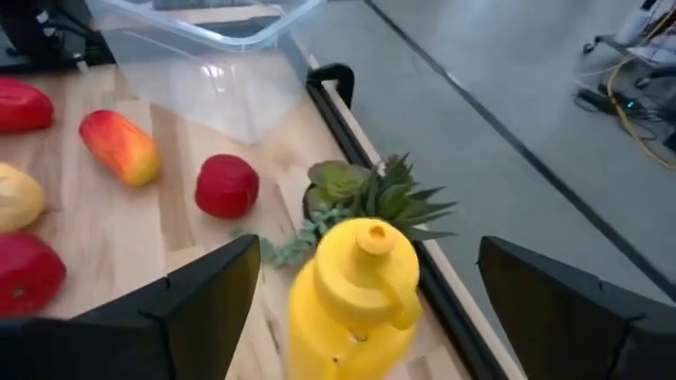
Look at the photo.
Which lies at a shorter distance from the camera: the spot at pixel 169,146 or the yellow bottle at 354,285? yellow bottle at 354,285
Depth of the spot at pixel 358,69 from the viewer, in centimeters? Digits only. 231.5
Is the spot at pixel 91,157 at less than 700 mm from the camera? Yep
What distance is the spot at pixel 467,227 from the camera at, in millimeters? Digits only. 1530
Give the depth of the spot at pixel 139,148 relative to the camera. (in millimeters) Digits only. 368
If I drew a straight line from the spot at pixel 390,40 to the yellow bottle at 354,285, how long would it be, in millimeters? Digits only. 2805
